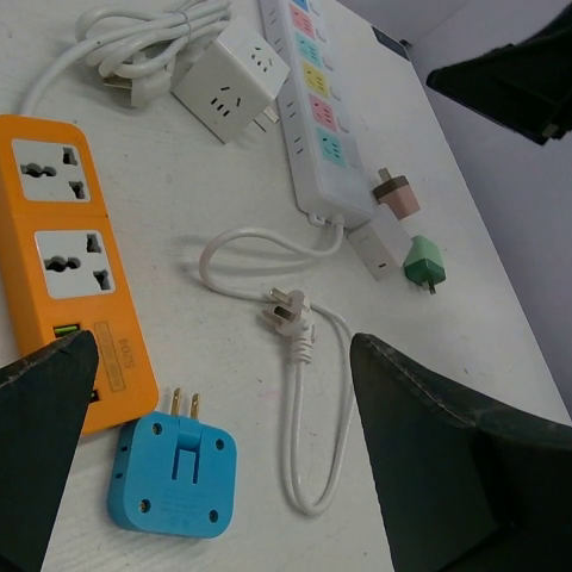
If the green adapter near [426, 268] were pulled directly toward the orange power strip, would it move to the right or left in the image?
left

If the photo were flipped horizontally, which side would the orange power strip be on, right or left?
right

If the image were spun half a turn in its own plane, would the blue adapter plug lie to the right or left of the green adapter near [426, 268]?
right

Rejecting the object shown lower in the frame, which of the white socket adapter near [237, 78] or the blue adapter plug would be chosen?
the white socket adapter

